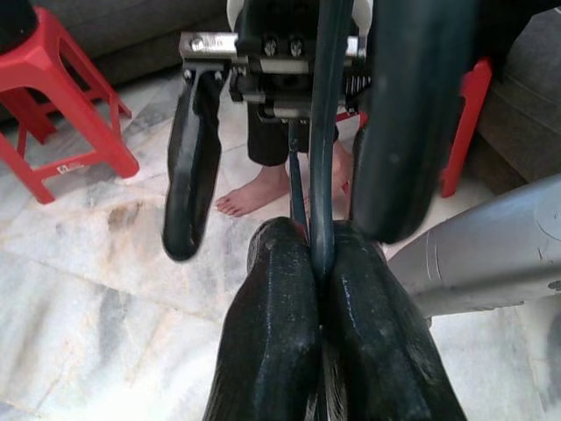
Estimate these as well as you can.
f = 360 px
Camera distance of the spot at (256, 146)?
895 millimetres
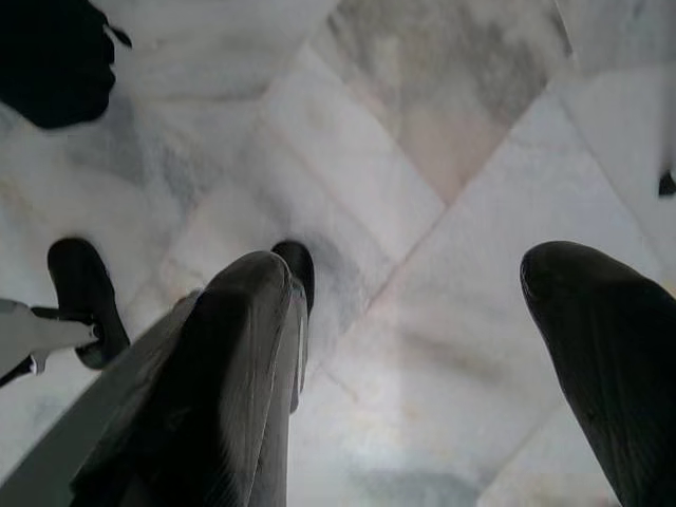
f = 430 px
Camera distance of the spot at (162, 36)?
588 millimetres
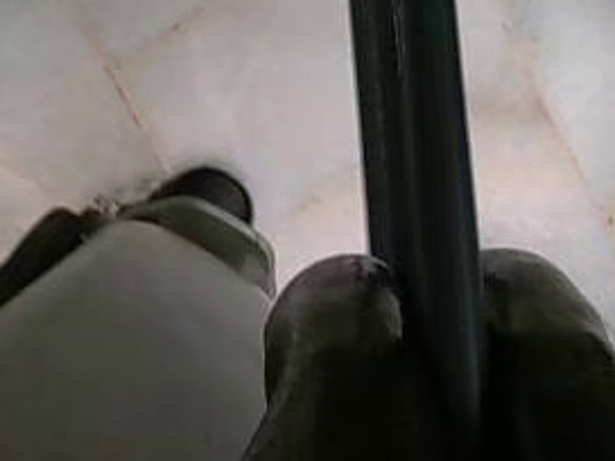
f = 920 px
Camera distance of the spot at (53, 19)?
594 millimetres
